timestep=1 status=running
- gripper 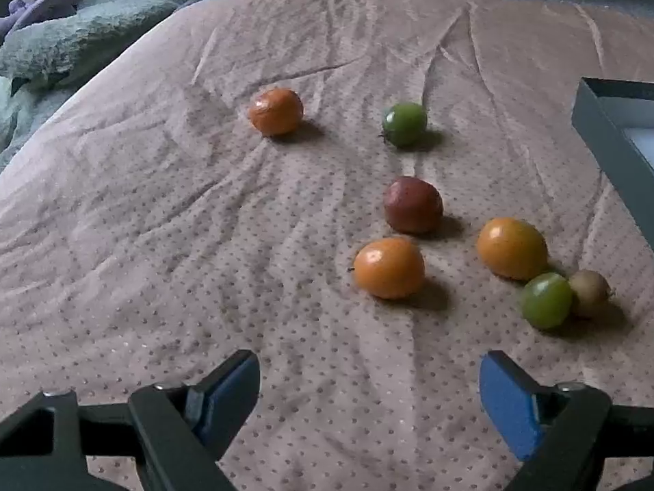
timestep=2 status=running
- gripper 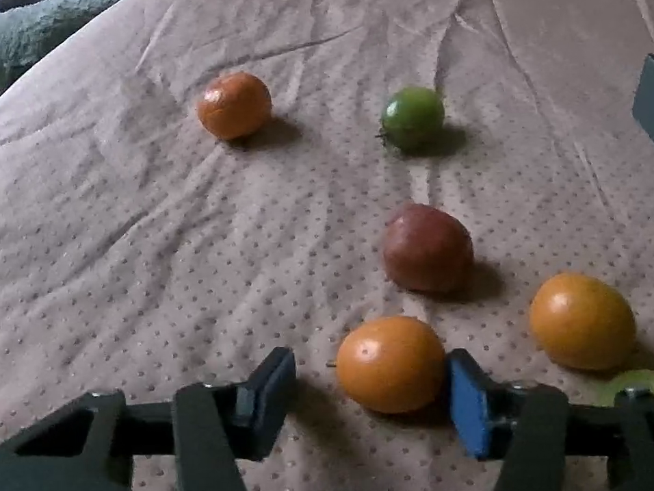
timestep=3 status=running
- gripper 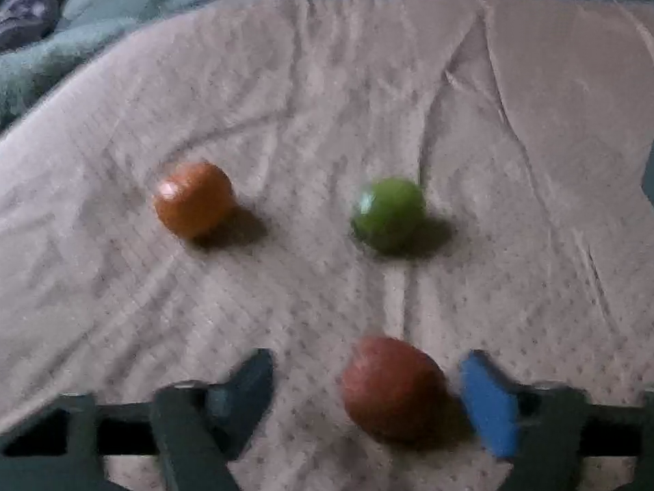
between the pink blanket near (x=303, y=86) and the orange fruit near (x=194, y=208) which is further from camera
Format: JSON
{"value": "pink blanket"}

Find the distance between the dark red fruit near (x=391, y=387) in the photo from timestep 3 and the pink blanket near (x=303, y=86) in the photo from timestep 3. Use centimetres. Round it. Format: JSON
{"value_cm": 24}

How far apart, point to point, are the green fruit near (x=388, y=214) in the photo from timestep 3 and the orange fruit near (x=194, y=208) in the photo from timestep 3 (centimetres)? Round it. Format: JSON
{"value_cm": 9}

